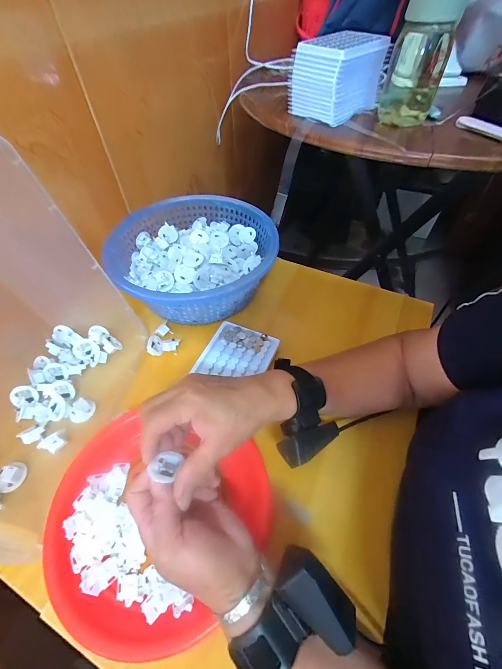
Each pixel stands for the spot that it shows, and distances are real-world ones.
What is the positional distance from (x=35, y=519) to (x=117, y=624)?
0.474 feet

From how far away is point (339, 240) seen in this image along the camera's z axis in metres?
1.354

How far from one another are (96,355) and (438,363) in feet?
1.467

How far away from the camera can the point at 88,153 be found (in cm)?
46.6

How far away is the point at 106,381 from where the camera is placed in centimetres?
43.0

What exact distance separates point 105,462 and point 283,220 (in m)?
1.313

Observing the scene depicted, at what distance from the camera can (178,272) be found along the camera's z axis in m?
0.462

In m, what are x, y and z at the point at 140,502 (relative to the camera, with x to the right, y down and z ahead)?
(-0.098, 0.149, 0.256)

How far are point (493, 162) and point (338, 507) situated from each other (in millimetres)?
482

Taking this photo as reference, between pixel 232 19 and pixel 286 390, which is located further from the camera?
pixel 232 19

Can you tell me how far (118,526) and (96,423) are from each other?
139mm

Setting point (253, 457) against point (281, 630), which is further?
point (253, 457)

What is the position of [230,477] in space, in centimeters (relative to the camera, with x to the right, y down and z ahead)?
(-2.5, 17.3, 34.8)

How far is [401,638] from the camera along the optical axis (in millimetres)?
259

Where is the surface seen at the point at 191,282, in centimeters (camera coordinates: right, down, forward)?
(-9.6, -8.3, 46.0)

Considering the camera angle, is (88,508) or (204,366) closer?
(88,508)

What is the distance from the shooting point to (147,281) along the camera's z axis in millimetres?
457

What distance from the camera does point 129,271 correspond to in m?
0.496

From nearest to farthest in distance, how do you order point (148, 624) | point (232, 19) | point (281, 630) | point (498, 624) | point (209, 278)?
point (498, 624) < point (281, 630) < point (148, 624) < point (209, 278) < point (232, 19)

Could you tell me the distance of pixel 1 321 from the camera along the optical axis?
15.73 inches

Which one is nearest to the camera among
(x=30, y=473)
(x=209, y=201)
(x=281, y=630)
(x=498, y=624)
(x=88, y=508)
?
(x=498, y=624)

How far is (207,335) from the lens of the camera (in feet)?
1.587

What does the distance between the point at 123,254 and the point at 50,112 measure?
0.205 meters
